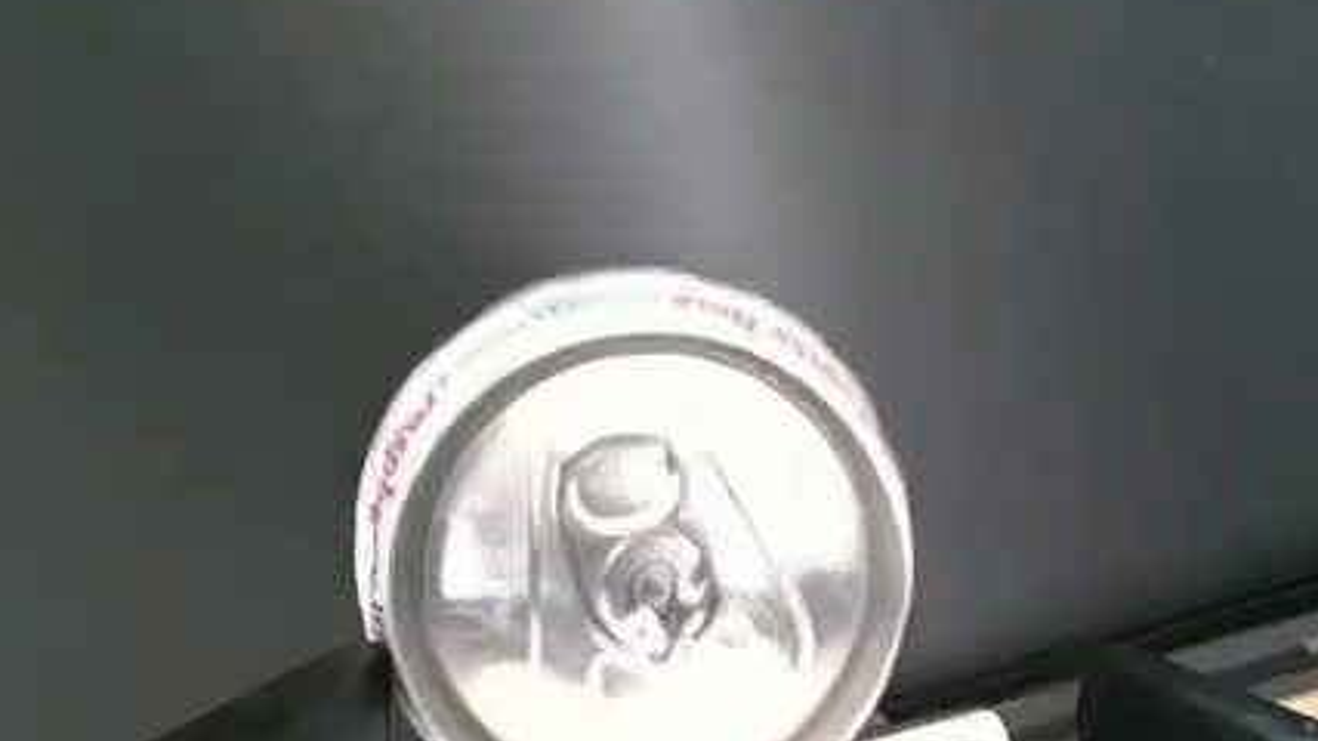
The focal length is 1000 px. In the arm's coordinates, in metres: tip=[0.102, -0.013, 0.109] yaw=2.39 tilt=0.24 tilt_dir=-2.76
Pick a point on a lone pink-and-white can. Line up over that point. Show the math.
Lone pink-and-white can: pixel (637, 544)
Going straight down, the gripper lands at: (736, 686)
Offset right in the picture ≈ -0.011 m
Offset up in the picture ≈ 0.017 m
Picture right, in the arm's axes = (cos(yaw), sin(yaw)) = (cos(2.39), sin(2.39)) = (-0.731, 0.683)
Picture up, in the arm's axes = (-sin(yaw), cos(yaw)) = (-0.683, -0.731)
Move = offset right × picture right + offset up × picture up = -0.011 × (-0.731, 0.683) + 0.017 × (-0.683, -0.731) = (-0.004, -0.020) m
Goal = tip + move = (0.102, -0.013) + (-0.004, -0.020) = (0.098, -0.033) m
Distance to move = √((-0.004)² + (-0.020)²) = 0.02040 m
Lined up before the move (within 0.02 m)? 0.02040 ≥ 0.02, so no
